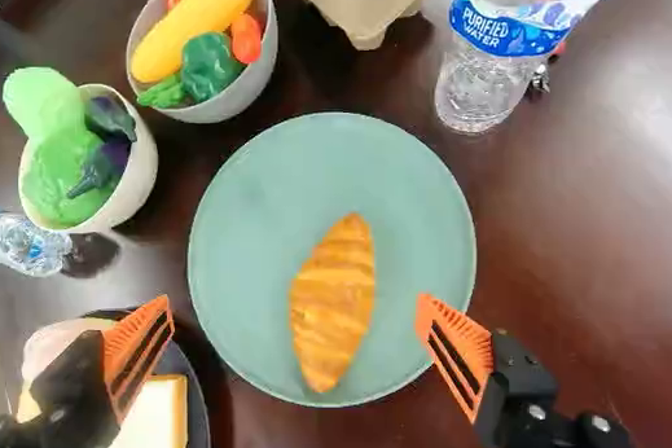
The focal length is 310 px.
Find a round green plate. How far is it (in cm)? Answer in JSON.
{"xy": [313, 168], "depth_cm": 29.4}
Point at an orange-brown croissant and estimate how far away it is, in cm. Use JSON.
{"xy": [330, 291], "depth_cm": 23.1}
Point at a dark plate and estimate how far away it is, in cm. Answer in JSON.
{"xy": [172, 363], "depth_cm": 30.4}
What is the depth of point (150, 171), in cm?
33.3
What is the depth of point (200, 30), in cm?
29.8
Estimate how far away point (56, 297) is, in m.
0.383
